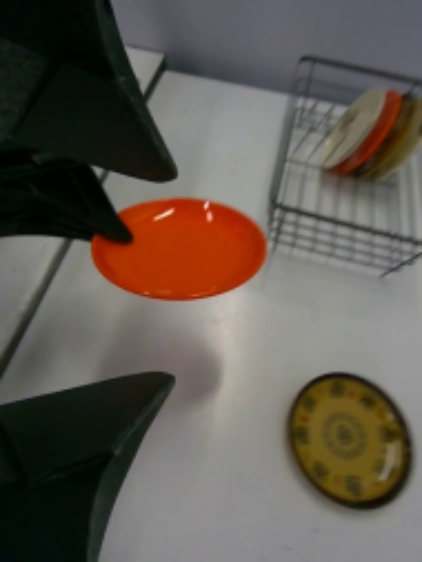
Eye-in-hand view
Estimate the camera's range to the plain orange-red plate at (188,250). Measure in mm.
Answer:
Around 317 mm
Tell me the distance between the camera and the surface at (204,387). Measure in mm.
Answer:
Around 439 mm
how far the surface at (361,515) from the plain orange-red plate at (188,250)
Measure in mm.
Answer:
Around 352 mm
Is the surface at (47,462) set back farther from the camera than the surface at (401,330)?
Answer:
No
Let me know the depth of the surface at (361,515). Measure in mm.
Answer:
Around 382 mm
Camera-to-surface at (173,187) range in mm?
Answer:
Around 608 mm
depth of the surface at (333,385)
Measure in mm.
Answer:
Around 446 mm
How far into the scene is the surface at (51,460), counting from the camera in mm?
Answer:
Around 72 mm
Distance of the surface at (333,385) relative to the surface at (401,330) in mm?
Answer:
Around 149 mm
